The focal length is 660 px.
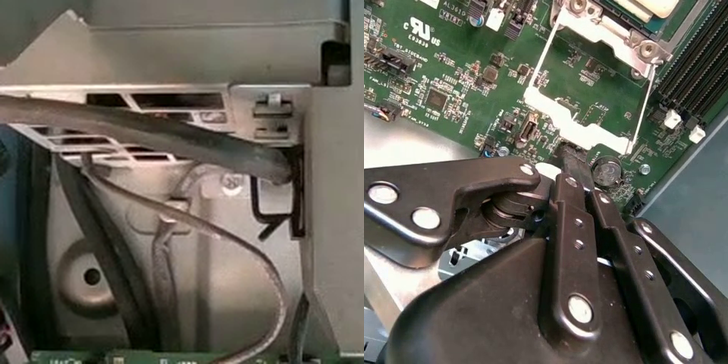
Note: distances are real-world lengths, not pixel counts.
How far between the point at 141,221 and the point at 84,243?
21mm

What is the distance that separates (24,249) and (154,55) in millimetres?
113

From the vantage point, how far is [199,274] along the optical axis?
225mm

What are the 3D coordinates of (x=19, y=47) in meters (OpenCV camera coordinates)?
(-0.023, -0.019, 0.099)

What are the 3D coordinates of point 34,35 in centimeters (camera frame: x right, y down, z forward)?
(-2.3, -2.2, 10.5)

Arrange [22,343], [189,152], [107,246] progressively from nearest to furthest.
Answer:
[189,152] → [22,343] → [107,246]

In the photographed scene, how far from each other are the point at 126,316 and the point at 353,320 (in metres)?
0.111

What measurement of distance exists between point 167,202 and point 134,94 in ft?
0.282

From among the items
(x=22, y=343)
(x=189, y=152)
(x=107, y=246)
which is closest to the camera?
(x=189, y=152)

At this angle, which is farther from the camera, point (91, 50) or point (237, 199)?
point (237, 199)

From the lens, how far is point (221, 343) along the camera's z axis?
0.218 meters

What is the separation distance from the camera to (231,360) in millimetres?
183

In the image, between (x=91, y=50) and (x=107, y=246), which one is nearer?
(x=91, y=50)

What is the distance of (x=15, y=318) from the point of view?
0.661 ft

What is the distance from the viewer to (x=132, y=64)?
0.137m

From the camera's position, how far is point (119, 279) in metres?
0.220

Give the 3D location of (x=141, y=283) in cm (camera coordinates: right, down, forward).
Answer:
(-1.4, 3.4, 22.2)

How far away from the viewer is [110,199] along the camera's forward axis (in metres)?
0.233

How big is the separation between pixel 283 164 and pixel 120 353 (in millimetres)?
102

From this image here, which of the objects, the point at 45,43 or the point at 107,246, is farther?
the point at 107,246

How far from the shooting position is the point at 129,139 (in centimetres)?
12.3

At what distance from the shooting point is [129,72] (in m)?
0.137
